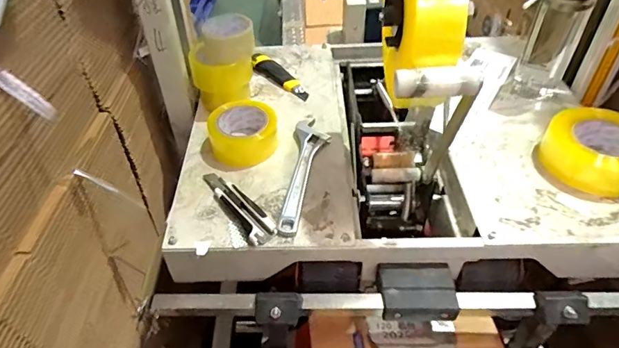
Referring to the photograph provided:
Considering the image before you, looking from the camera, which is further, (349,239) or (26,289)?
(349,239)

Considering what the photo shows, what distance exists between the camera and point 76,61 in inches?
23.81

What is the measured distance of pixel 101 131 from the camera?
2.141 ft

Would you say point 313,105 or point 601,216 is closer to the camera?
point 601,216

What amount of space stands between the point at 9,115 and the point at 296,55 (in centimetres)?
62.3

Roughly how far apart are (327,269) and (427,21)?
37.1 cm

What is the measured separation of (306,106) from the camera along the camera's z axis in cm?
82.9

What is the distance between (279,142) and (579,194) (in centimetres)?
45.3

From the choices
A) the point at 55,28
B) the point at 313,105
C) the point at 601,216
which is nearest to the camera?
the point at 55,28

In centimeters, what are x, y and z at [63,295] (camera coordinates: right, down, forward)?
(-31.0, 15.3, 53.7)

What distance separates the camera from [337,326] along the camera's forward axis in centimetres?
65.8

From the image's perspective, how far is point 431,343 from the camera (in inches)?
24.98

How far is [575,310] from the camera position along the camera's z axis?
0.57 metres

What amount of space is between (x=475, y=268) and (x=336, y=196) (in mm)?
219

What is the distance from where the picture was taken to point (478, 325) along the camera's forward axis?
2.171 ft

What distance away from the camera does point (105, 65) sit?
680 millimetres

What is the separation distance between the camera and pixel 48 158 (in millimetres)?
532

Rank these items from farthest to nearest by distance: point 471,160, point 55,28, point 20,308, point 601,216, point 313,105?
1. point 313,105
2. point 471,160
3. point 601,216
4. point 55,28
5. point 20,308

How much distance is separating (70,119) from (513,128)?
27.62 inches

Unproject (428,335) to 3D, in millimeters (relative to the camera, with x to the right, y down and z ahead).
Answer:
(168, 229, 647)

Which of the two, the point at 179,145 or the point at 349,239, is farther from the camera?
the point at 179,145

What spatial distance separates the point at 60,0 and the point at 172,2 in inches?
8.09

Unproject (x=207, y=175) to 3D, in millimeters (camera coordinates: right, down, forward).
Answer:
(-163, 2, 690)
